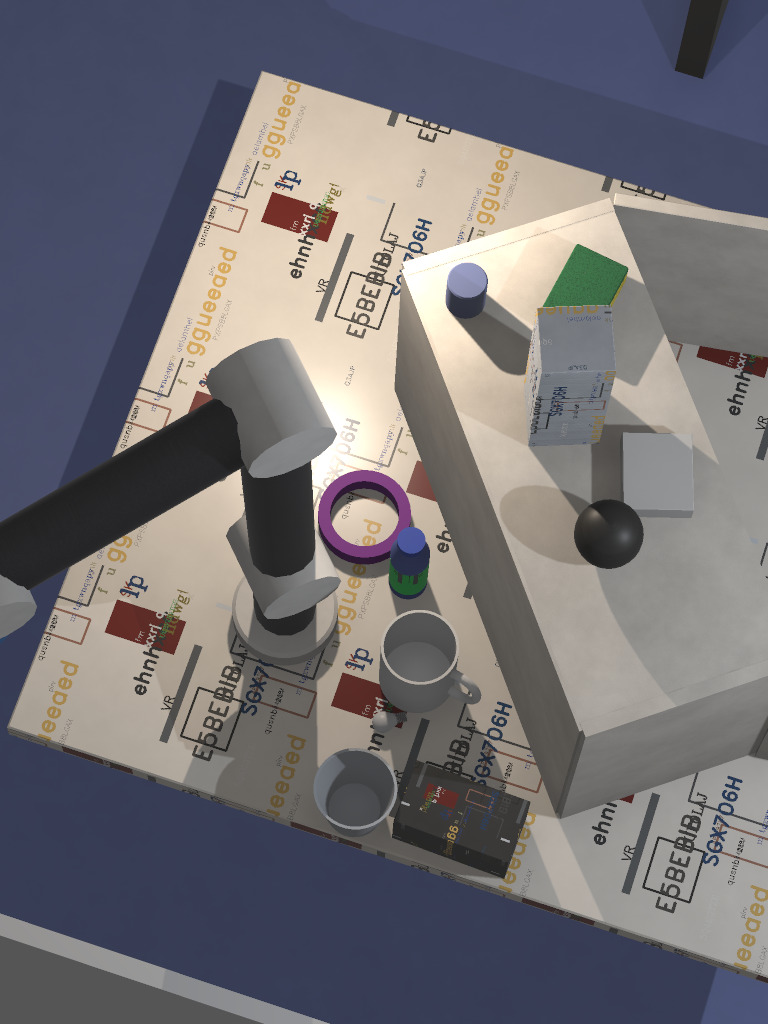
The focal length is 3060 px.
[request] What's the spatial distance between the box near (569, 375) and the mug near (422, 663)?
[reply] Around 2 feet
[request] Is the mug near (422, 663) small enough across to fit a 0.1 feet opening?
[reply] No
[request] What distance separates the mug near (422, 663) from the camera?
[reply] Around 11 feet
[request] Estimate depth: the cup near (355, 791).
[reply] Around 11 feet
